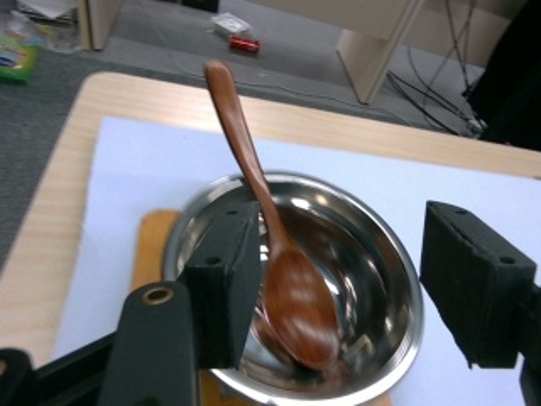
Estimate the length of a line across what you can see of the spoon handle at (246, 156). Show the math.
Physical span ≈ 11.1 cm
Edges: (213, 62), (275, 239)
Span in the image = √((275 - 213)² + (239 - 62)²) = 188 px
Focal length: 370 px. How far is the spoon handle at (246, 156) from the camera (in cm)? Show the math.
Depth = focal length × physical span / span in the image = 370 × 11.1 / 188 = 21.8 cm
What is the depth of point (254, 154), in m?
0.217
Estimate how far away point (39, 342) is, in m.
0.190
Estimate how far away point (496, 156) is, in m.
0.497
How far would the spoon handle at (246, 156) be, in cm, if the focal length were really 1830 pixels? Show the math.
Depth = focal length × physical span / span in the image = 1830 × 11.1 / 188 = 108.0 cm
